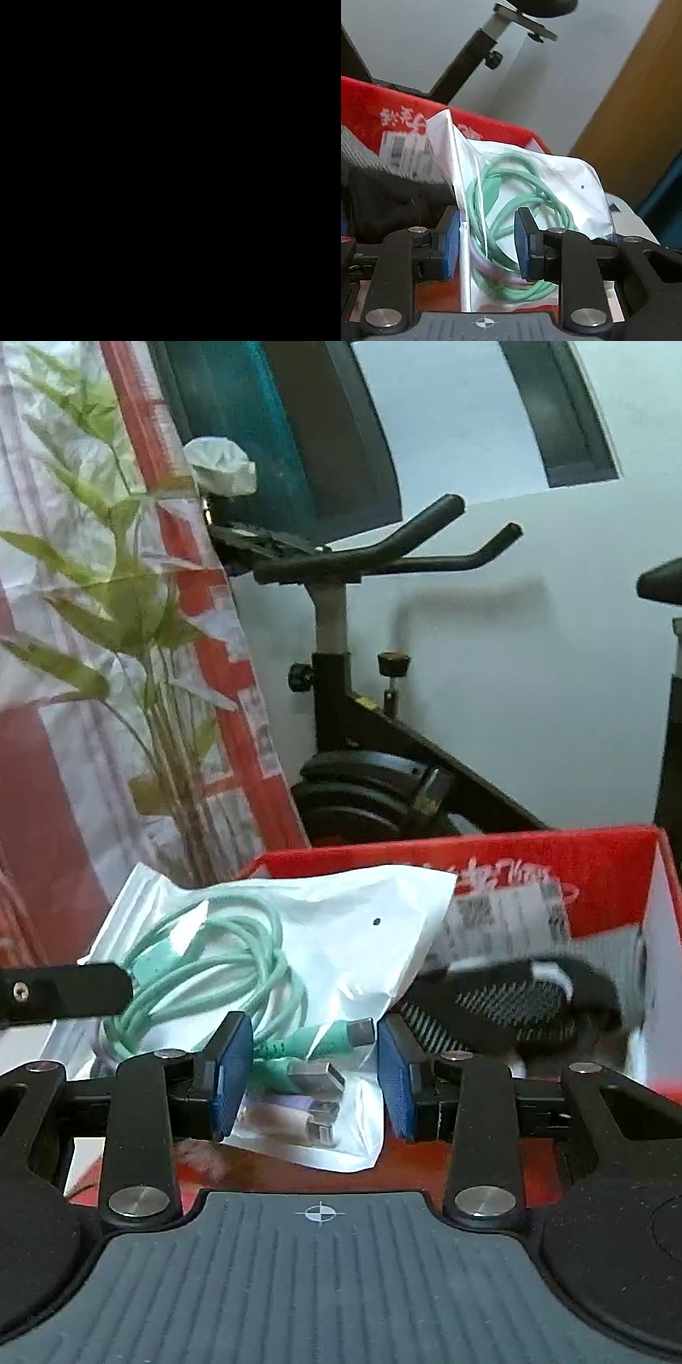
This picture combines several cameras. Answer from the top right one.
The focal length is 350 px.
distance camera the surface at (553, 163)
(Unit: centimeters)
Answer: Estimated at 21.8 cm.
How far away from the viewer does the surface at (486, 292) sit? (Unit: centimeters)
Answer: Depth: 15.6 cm.
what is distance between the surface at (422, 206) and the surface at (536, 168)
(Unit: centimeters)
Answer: Roughly 13.0 cm in a straight line.
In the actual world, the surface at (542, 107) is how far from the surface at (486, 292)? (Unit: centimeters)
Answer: Roughly 94.3 cm in a straight line.
